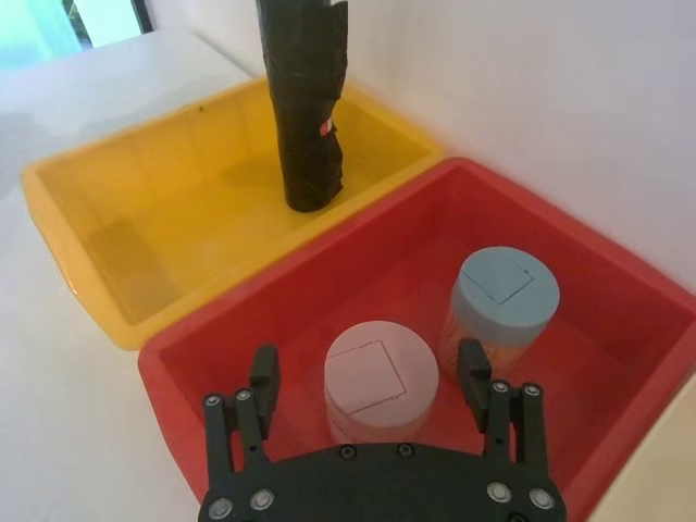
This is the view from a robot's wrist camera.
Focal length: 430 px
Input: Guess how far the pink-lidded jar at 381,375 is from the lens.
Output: 17.2 cm
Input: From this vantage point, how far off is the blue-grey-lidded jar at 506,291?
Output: 19.5 cm
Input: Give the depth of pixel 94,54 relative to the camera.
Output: 54.0 cm
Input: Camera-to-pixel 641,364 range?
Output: 22.7 cm
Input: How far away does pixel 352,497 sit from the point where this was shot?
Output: 9.8 cm
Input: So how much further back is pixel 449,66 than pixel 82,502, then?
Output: 4.7 cm
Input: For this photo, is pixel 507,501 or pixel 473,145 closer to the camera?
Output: pixel 507,501
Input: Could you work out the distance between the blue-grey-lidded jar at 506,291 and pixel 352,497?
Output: 12.7 cm
